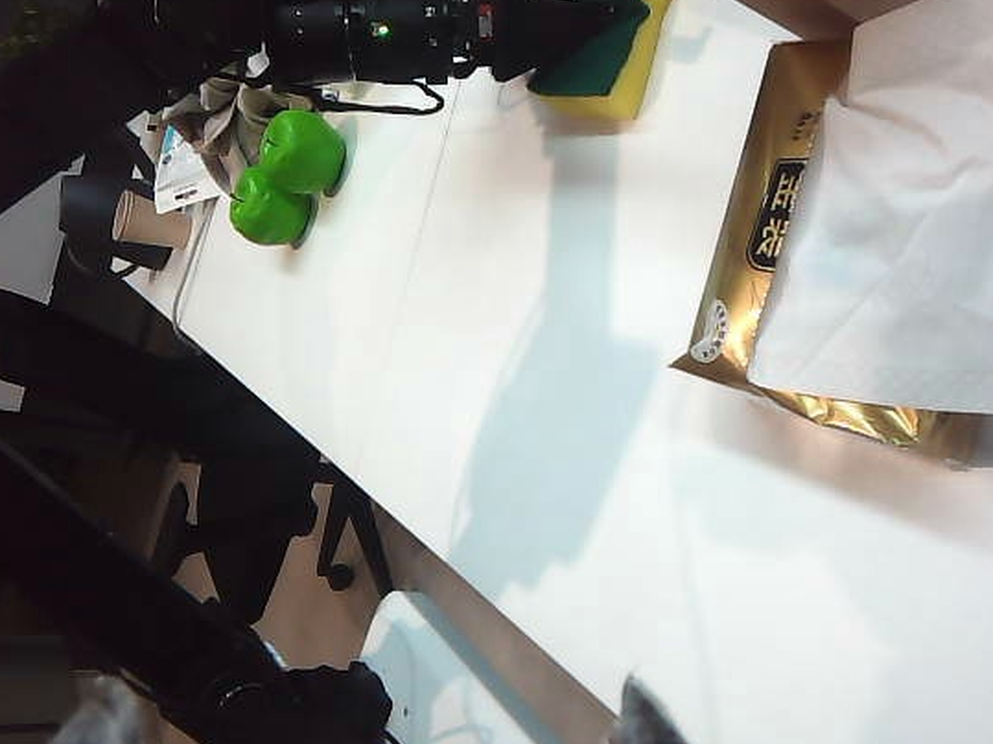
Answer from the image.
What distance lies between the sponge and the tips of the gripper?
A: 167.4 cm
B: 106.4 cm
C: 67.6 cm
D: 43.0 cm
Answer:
D
